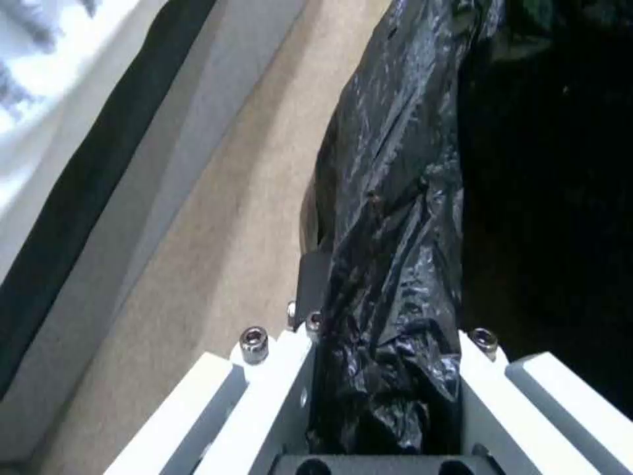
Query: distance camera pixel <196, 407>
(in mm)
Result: The camera is separated from pixel <196, 407> by 75 mm.
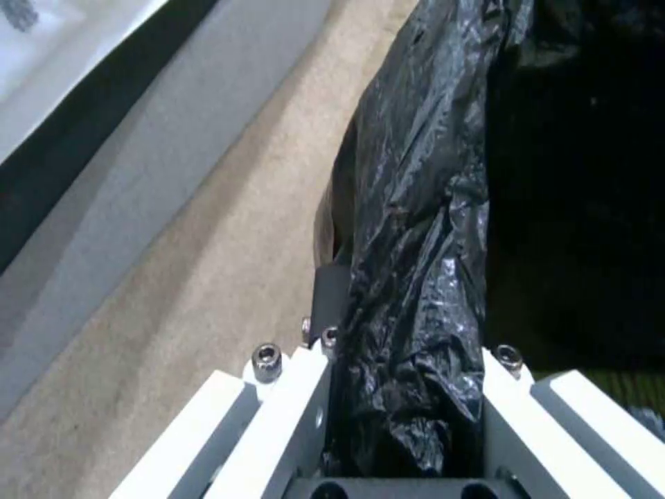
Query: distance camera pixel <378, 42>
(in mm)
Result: The camera is separated from pixel <378, 42> by 727 mm.
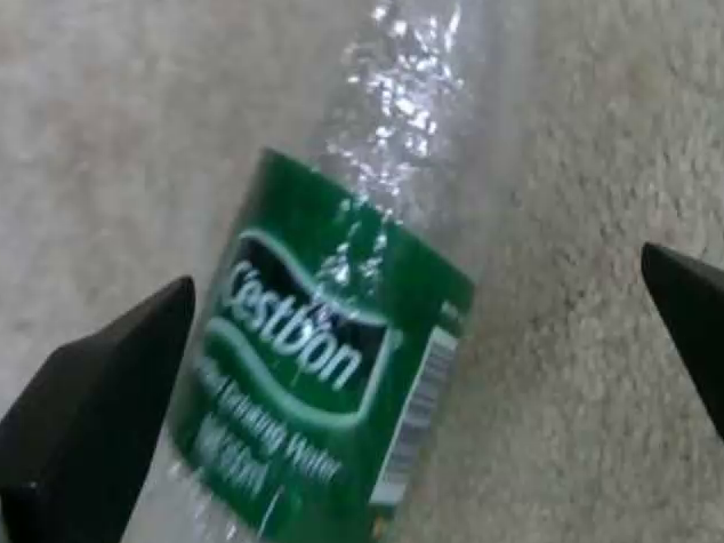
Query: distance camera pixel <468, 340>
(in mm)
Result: The camera is separated from pixel <468, 340> by 166 mm.
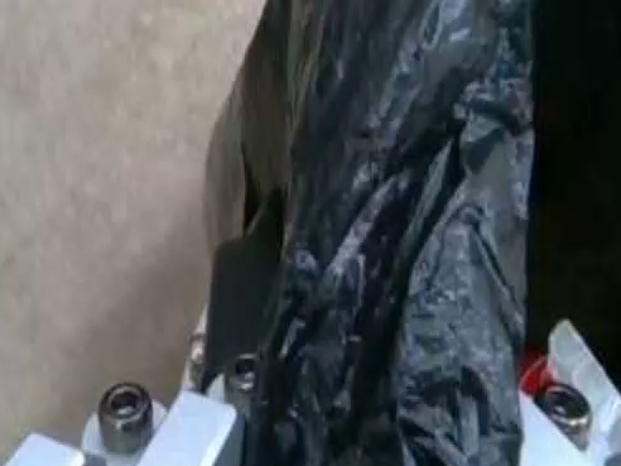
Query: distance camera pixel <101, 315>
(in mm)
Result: The camera is separated from pixel <101, 315> by 376 mm.
